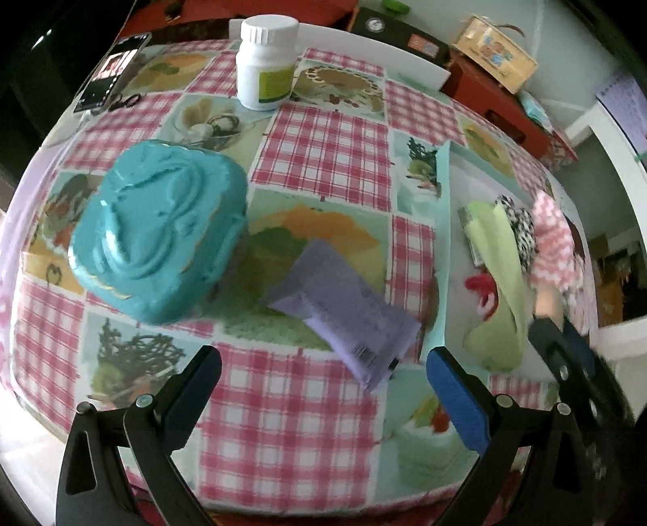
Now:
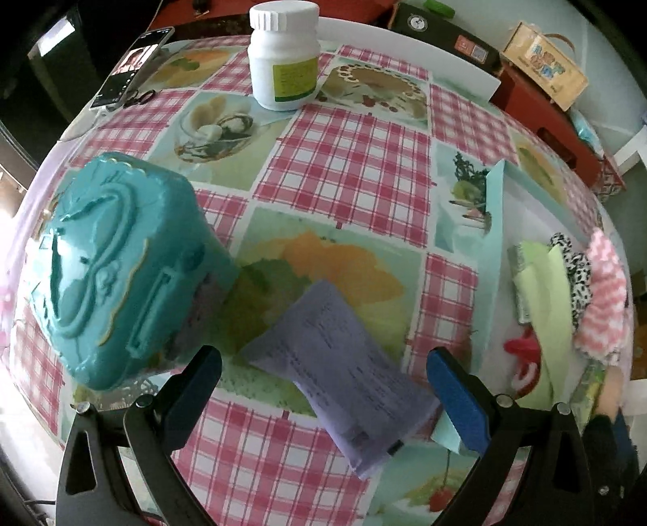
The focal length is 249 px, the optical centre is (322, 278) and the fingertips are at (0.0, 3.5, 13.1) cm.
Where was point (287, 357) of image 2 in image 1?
[301, 293]
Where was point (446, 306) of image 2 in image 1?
[412, 254]
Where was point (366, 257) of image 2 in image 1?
[346, 221]
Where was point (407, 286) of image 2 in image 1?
[380, 240]
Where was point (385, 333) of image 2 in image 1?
[368, 276]
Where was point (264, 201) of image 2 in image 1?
[261, 184]
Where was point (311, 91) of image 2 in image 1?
[288, 93]
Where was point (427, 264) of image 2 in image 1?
[393, 223]
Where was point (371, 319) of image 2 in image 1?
[357, 265]
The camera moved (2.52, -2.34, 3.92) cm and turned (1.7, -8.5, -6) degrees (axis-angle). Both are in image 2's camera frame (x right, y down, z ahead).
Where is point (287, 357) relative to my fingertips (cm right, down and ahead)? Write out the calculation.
In image 1: (301, 293)
Lens distortion: small
Corrected for the turn = (301, 293) rotated by (-1.7, 8.5, 6) degrees = (336, 300)
Parallax in y = 300 - 357 = -57 px
Pixels from centre = 300 - 278 = 22 px
Depth = (focal length * move down - pixels from centre * move ahead) / parallax = (249 * (-2.34) - 22 * 3.92) / (-57) = (-582.66 - 86.24) / (-57) = -668.9 / (-57) = 11.7 cm
Right of the camera ≈ -1.7 cm
Down from the camera ≈ 3.9 cm
From the fingertips = (right, down, depth) - fingertips = (-1.7, 3.9, 11.7) - (0.0, 3.5, 13.1) = (-1.7, 0.4, -1.4) cm
Would the fingertips close on that exact spot? yes
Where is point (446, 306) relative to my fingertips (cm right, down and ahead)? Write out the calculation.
In image 1: (412, 254)
Lens distortion: too large to triangulate
Estimated depth ≈ 14.9 cm
Right of the camera ≈ 8.2 cm
Down from the camera ≈ 1.9 cm
From the fingertips = (right, down, depth) - fingertips = (8.2, 1.9, 14.9) - (0.0, 3.5, 13.1) = (8.2, -1.6, 1.8) cm
Would the fingertips close on that exact spot? no
